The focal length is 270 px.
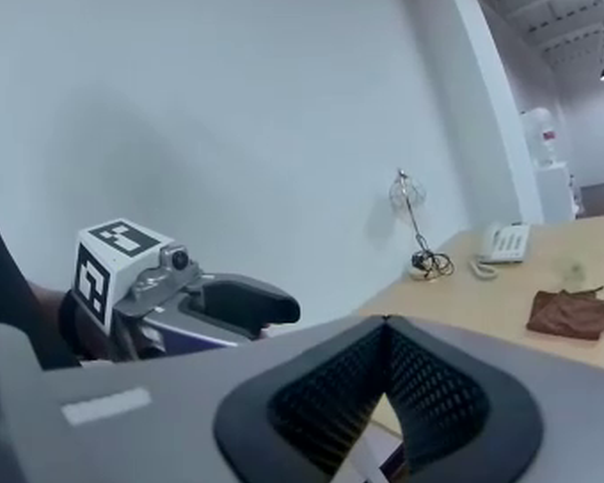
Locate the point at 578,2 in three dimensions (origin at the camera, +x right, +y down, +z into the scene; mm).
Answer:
(3877, -3519, 1543)

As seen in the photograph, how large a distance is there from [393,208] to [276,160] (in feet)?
1.618

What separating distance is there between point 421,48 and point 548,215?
156.0cm

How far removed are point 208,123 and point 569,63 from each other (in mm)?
6639

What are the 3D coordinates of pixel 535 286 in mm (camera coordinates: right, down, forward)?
(578, 147, 523)

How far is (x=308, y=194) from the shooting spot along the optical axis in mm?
816

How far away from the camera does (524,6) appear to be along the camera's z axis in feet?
5.357

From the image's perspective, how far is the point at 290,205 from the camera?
0.788 m

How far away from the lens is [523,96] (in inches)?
86.73

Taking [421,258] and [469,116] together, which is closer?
[421,258]

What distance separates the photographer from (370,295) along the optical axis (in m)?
0.917

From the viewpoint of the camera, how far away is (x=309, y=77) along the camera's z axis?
81.5 cm

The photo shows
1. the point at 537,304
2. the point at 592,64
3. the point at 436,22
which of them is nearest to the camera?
the point at 537,304

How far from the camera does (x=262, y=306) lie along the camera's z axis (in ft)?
0.856

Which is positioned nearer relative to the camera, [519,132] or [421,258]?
[421,258]

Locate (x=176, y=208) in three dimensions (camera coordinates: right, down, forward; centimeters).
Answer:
(-29.8, -6.9, 64.6)

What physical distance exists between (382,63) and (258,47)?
1.942ft

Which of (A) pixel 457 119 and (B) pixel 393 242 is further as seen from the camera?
(A) pixel 457 119

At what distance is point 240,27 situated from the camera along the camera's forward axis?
0.695m

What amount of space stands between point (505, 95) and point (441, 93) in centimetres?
47.2

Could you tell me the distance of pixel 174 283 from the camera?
9.72 inches

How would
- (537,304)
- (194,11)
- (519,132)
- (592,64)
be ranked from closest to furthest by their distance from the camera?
(537,304), (194,11), (519,132), (592,64)

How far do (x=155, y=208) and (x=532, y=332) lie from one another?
0.856 metres
